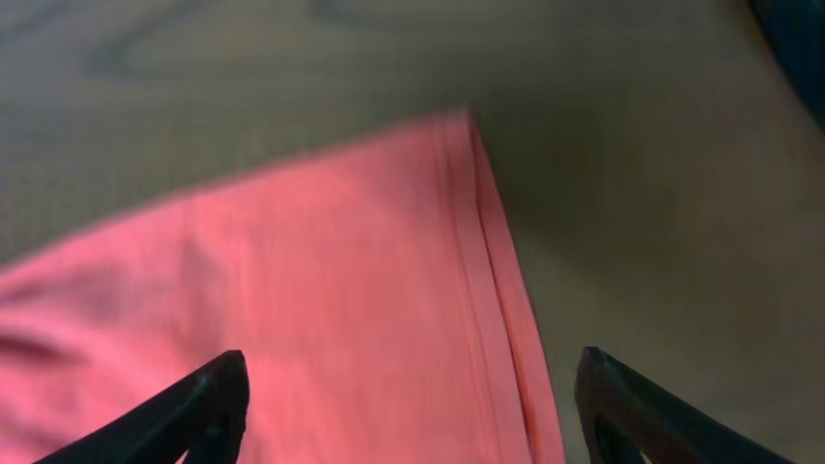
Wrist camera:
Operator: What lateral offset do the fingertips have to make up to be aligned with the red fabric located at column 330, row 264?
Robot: 0.040 m left, approximately.
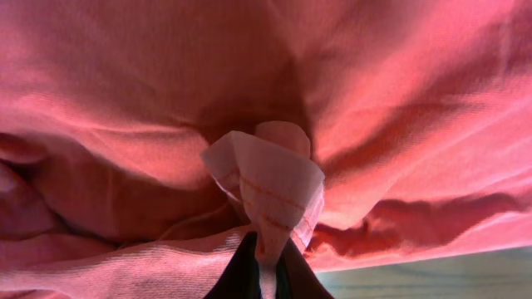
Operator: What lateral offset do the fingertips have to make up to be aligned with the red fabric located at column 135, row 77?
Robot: 0.050 m left, approximately.
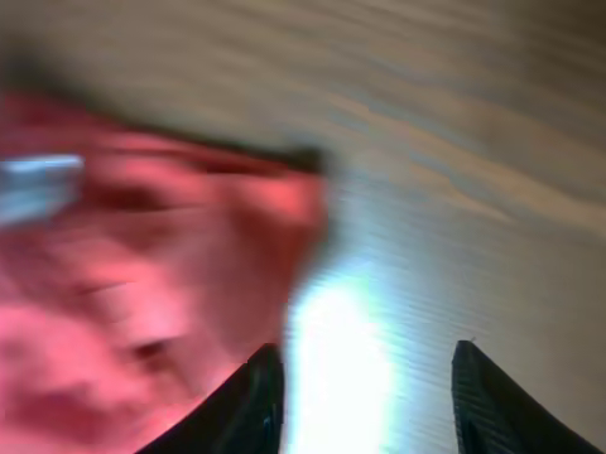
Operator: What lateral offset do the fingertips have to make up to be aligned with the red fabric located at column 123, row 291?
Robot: 0.124 m left, approximately.
